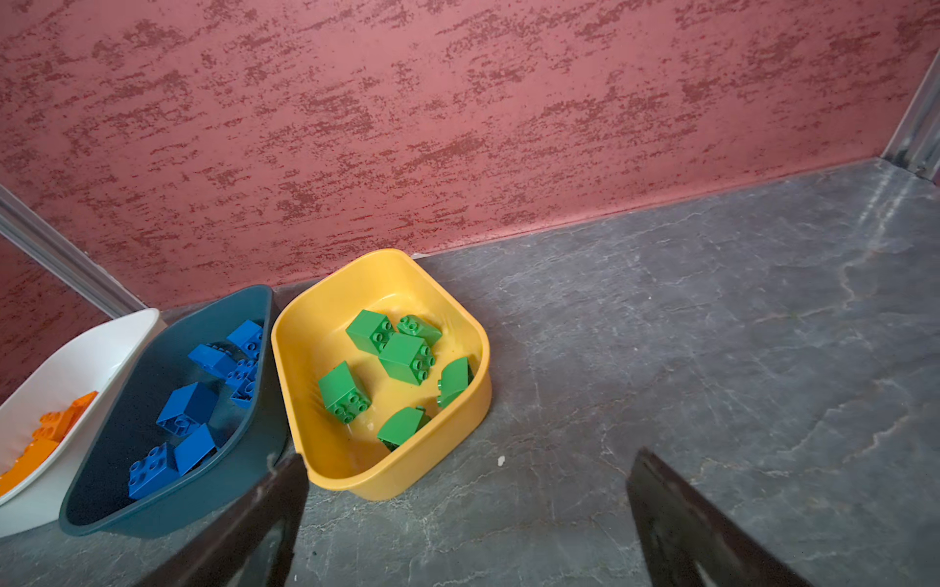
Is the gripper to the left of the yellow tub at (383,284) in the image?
no

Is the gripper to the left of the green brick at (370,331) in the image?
no

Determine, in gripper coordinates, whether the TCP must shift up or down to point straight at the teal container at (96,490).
down

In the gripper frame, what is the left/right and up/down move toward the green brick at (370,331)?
left: 9.7 cm and down: 11.3 cm

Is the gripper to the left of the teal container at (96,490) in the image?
no

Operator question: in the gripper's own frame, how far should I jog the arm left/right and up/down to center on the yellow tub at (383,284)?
left: 9.9 cm and down: 10.3 cm

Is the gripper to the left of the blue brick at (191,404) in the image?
no

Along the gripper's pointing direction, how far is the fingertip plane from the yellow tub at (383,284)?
32.0 cm

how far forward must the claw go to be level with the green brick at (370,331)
23.4 cm

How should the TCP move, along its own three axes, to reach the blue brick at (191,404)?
left: 29.4 cm, down: 18.4 cm and forward: 20.7 cm

